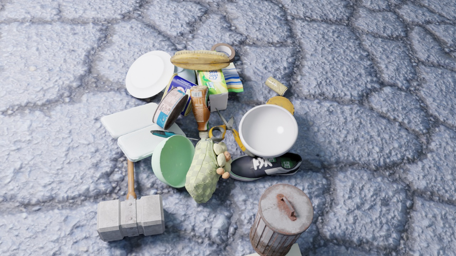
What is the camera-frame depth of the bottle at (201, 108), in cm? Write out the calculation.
Edges: (199, 85), (203, 138)
Real size parallel to the image plane ≈ 16.7 cm
Size in the image = √((203 − 199)² + (138 − 85)²) = 53 px
Focal length ≈ 330 px
Depth = focal length × real size ÷ size in the image = 330 × 16.7 ÷ 53 = 104.0 cm
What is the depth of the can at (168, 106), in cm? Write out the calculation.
Edges: (181, 91), (158, 125)
Real size parallel to the image plane ≈ 12.7 cm
Size in the image = √((181 − 158)² + (125 − 91)²) = 41 px
Depth = focal length × real size ÷ size in the image = 330 × 12.7 ÷ 41 = 102.2 cm
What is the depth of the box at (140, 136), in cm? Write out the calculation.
Edges: (124, 154), (176, 124)
Real size parallel to the image plane ≈ 18.6 cm
Size in the image = √((176 − 124)² + (154 − 124)²) = 60 px
Depth = focal length × real size ÷ size in the image = 330 × 18.6 ÷ 60 = 102.3 cm
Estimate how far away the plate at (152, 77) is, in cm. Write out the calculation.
Edges: (126, 73), (173, 73)
Real size parallel to the image plane ≈ 15.8 cm
Size in the image = 173 − 126 = 47 px
Depth = focal length × real size ÷ size in the image = 330 × 15.8 ÷ 47 = 110.9 cm
